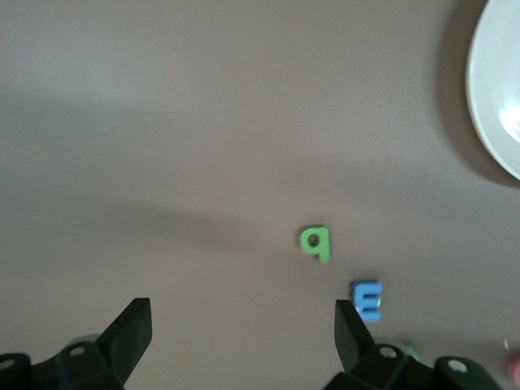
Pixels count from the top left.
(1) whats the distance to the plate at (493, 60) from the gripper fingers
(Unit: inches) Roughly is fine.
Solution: about 10 inches
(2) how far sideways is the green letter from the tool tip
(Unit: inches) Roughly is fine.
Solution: right 2 inches
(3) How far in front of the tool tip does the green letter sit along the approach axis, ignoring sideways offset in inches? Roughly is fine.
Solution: about 4 inches
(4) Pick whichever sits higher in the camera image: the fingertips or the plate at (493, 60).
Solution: the plate at (493, 60)
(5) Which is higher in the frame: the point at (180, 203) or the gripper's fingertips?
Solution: the point at (180, 203)
